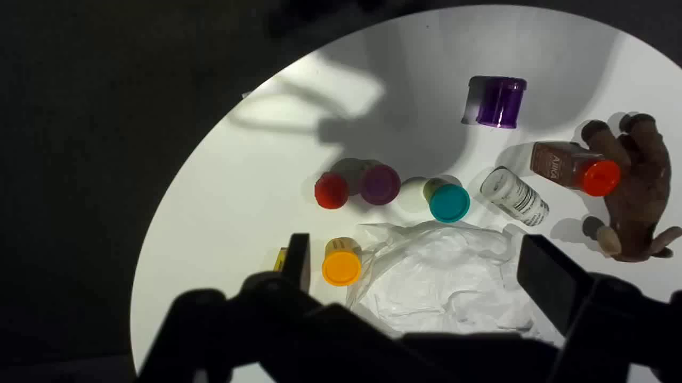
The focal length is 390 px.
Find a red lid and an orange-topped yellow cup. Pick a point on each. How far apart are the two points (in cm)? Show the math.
Red lid: pixel (330, 185), depth ≈ 48.6 cm
Orange-topped yellow cup: pixel (342, 265), depth ≈ 49.5 cm
Difference across the image ≈ 10.2 cm
Depth difference = 49.5 − 48.6 = 0.9 cm
Distance = √(difference across the image² + depth difference²) = √(10.2² + 0.9²) = 10.2 cm
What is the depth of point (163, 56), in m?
1.202
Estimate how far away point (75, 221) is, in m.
1.364
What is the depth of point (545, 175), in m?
0.511
